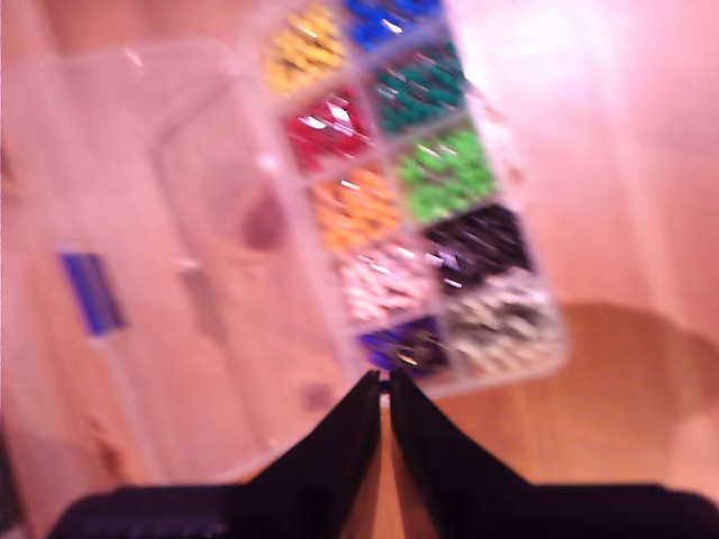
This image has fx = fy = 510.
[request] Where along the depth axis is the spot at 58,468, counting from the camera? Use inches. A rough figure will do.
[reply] 10 inches
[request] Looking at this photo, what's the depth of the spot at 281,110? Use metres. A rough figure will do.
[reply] 0.16 metres
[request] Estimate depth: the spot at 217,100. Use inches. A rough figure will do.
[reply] 7 inches
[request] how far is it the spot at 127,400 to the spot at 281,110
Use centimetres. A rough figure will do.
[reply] 14 centimetres
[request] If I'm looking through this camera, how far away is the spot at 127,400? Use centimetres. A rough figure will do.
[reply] 22 centimetres
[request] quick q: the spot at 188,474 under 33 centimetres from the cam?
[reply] yes
